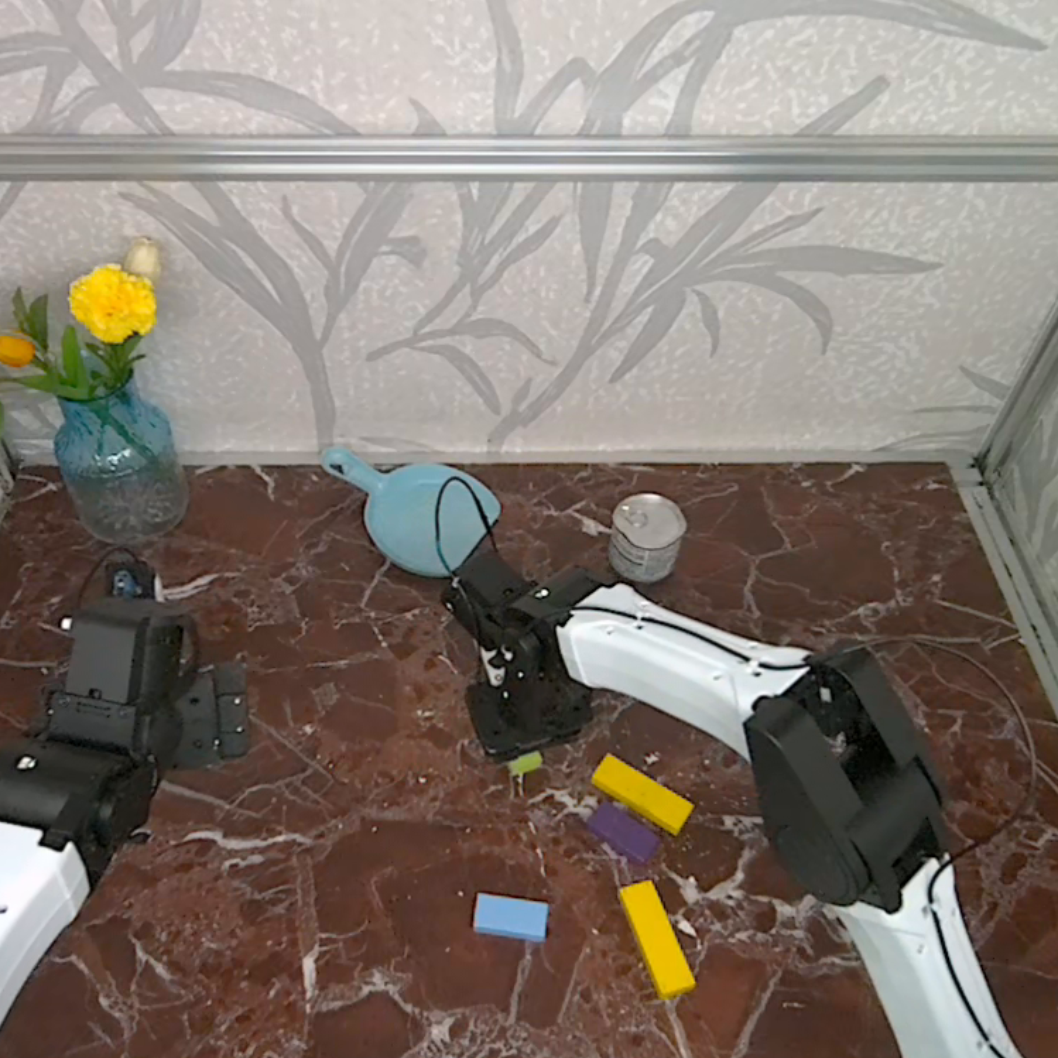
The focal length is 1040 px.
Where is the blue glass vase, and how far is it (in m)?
(122, 464), 1.073 m
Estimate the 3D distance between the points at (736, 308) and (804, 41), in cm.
28.1
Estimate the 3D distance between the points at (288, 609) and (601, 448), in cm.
43.3
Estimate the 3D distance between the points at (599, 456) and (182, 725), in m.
0.695
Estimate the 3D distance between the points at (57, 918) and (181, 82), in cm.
72.5
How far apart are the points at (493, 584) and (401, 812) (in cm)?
26.0
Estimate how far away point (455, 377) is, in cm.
119.2
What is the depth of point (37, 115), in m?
0.952
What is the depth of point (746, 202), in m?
1.027
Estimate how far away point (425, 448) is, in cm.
125.5
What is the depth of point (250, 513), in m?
1.189
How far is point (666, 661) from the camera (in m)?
0.658
